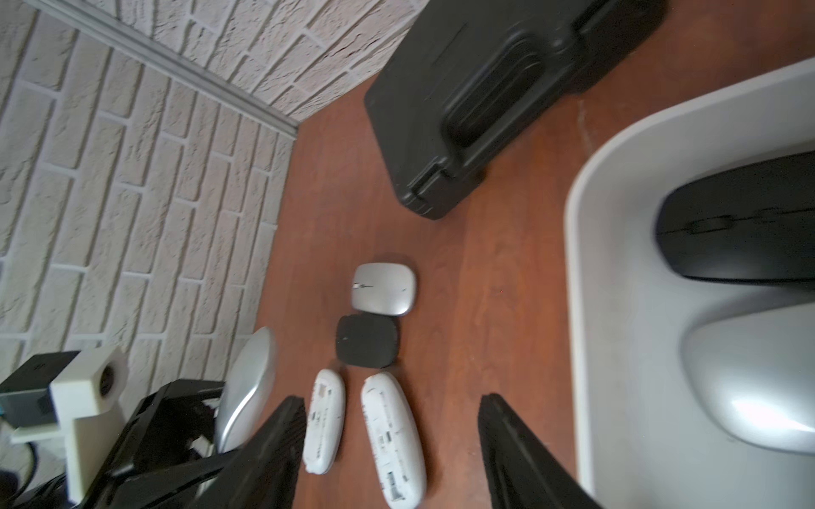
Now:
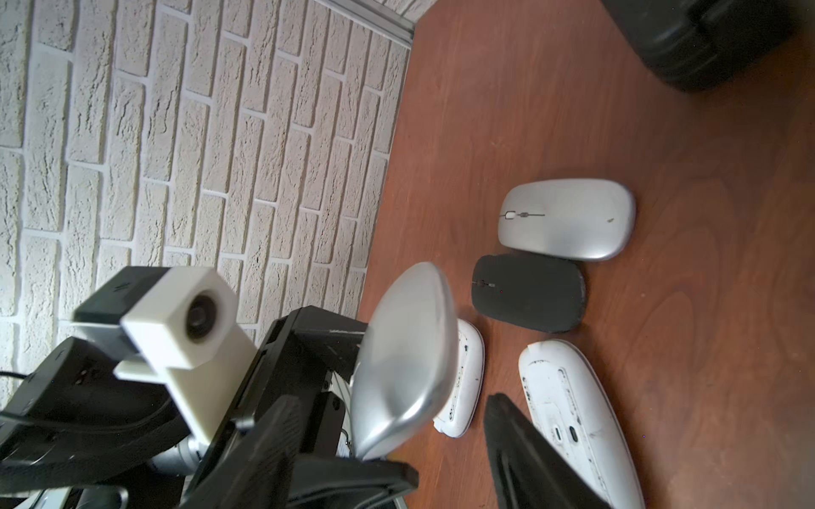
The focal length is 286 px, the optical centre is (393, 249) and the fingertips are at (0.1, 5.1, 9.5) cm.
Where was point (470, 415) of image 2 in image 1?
[334, 449]
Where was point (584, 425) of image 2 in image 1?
[393, 427]
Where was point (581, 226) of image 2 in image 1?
[391, 294]
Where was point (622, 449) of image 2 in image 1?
[413, 437]
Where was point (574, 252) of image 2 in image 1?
[389, 310]
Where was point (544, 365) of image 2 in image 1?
[373, 392]
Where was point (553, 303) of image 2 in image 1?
[380, 347]
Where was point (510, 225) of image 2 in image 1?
[356, 293]
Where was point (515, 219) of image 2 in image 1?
[359, 288]
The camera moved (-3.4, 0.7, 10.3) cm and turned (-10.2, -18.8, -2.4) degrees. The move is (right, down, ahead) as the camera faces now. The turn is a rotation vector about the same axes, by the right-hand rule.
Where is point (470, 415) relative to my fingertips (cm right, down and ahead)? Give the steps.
Match in image 1: (334, 449)
Lens distortion: small
With the camera's turn undone = (334, 449) rotated by (10.2, 18.8, 2.4) degrees = (424, 378)
Disparity in x = 424 - 470 = -46 px
Pixels from centre = 424 - 393 = 31 px
Depth = (focal length · move right - pixels from centre · move ahead) / disparity = (286 · (-3.4) - 31 · 10.3) / (-46) = (-972.4 - 319.3) / (-46) = -1291.7 / (-46) = 28.1 cm
Right of the camera ≈ 7.6 cm
Down from the camera ≈ 15.2 cm
From the fingertips = (right, down, depth) - fingertips = (7.6, 15.2, 28.1) - (0.1, 5.1, 9.5) = (7.5, 10.1, 18.6) cm
Would the fingertips close on that exact spot? no
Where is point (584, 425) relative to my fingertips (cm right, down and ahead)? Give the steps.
Match in image 1: (393, 427)
Lens distortion: small
With the camera's turn undone = (393, 427) rotated by (10.2, 18.8, 2.4) degrees = (480, 371)
Disparity in x = 480 - 584 = -104 px
Pixels from centre = 480 - 393 = 87 px
Depth = (focal length · move right - pixels from centre · move ahead) / disparity = (286 · (-3.4) - 87 · 10.3) / (-104) = (-972.4 - 896.1) / (-104) = -1868.5 / (-104) = 18.0 cm
Right of the camera ≈ 12.1 cm
Down from the camera ≈ 10.3 cm
From the fingertips = (right, down, depth) - fingertips = (12.1, 10.3, 18.0) - (0.1, 5.1, 9.5) = (12.0, 5.2, 8.5) cm
Would the fingertips close on that exact spot? no
